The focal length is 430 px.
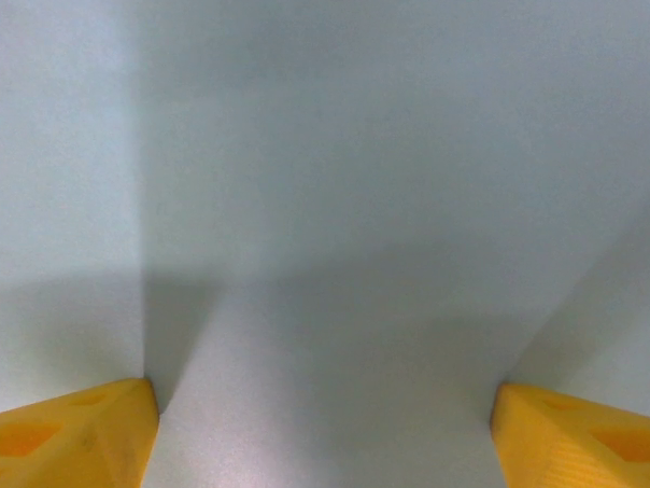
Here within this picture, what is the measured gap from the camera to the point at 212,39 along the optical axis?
0.215 feet

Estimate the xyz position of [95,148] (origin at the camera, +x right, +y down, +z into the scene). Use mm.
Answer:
(-39, -16, 72)

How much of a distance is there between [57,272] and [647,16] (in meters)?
0.109

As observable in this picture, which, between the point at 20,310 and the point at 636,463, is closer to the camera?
the point at 636,463

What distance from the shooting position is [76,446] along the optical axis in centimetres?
6.5

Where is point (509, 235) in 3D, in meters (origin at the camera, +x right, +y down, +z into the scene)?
(0.033, -0.002, 0.077)

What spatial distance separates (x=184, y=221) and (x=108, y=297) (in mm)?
23

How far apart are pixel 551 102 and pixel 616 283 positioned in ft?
0.123

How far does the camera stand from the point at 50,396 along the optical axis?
9.1 cm

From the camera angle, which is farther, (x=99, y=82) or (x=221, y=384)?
(x=221, y=384)

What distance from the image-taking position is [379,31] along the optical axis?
0.065 meters

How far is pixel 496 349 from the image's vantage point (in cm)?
8.6

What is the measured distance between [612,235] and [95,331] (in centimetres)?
10.1

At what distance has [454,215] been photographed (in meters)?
0.075

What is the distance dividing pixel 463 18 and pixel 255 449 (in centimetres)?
9.5

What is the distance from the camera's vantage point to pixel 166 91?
0.224 feet

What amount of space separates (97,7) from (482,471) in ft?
0.391

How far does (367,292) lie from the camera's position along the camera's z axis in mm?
81

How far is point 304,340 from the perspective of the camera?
0.085 m

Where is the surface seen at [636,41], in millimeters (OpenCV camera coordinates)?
(48, -31, 65)
